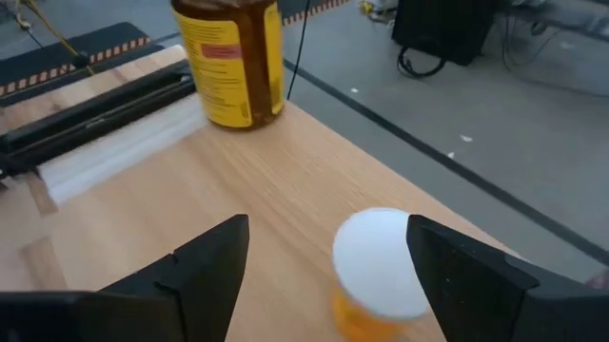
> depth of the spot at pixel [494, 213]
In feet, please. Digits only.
4.7
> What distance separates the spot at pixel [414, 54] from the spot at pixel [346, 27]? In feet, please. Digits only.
2.2
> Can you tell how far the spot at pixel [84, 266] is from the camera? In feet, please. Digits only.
1.1
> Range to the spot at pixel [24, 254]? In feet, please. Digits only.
1.1
